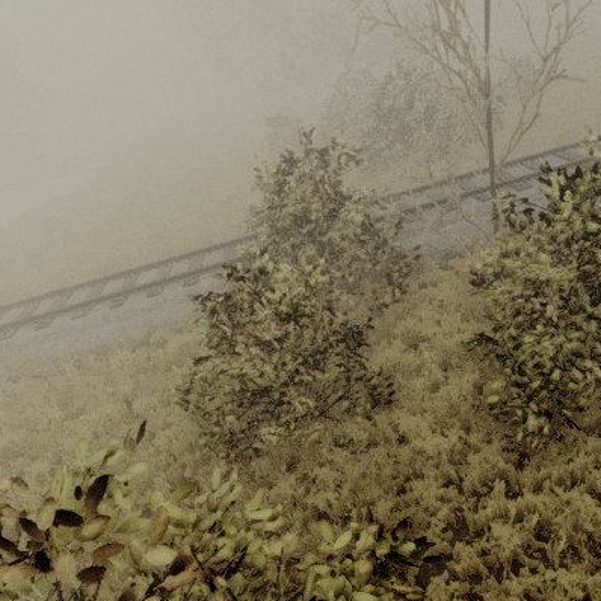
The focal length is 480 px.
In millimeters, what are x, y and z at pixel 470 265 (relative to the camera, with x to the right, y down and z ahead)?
(2221, -452, 6123)

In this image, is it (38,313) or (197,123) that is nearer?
(38,313)

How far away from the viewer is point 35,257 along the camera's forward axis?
22.2 m

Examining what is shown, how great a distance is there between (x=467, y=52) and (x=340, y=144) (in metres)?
3.41

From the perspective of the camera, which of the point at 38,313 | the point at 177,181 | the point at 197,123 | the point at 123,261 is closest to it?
the point at 38,313

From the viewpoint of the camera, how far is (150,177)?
31.1m

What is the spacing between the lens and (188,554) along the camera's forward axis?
2.21 m

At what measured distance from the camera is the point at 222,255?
14617mm

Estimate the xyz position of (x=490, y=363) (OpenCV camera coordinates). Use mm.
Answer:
(3056, 1009, 7371)

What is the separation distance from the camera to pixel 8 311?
50.9ft

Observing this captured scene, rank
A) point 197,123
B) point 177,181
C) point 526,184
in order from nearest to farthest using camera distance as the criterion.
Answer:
1. point 526,184
2. point 177,181
3. point 197,123

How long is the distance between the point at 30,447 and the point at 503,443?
8548mm

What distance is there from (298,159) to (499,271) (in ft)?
18.8

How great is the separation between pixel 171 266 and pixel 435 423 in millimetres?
10288

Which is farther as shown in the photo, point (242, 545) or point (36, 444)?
point (36, 444)

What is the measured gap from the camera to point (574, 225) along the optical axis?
5034 mm

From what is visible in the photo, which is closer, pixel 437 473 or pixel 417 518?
pixel 417 518

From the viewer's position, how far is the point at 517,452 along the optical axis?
610 cm

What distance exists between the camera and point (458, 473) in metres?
6.22
